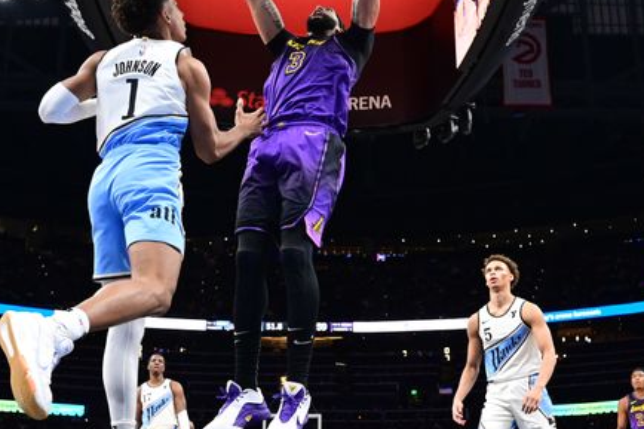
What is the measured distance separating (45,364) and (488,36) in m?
3.89

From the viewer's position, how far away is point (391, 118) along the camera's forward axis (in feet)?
25.8

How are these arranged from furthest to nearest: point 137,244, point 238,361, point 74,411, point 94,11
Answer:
point 74,411, point 94,11, point 238,361, point 137,244

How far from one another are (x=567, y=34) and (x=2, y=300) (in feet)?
68.9

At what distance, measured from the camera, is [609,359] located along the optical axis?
36360 millimetres

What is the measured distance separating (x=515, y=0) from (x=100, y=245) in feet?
10.3

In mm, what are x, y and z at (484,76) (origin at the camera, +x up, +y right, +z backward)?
(989, 1164, -7052)

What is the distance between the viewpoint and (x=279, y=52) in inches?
233

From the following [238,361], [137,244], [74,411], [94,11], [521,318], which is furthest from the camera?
[74,411]

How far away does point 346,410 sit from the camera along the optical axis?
122ft

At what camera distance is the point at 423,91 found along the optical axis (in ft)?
25.7

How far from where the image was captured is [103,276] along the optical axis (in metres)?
4.53

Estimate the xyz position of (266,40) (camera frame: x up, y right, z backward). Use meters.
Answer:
(1.05, -0.34, -5.95)

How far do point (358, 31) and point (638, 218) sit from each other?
112ft

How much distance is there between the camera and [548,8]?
2554 centimetres

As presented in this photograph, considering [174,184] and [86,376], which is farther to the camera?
[86,376]

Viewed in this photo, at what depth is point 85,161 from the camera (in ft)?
123

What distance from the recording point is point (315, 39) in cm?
567

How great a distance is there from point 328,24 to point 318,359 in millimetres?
35133

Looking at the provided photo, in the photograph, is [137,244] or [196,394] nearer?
[137,244]

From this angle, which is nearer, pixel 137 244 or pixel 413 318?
pixel 137 244

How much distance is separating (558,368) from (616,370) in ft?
9.27

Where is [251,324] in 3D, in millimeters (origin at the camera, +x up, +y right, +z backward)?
(-565, -364, -5109)
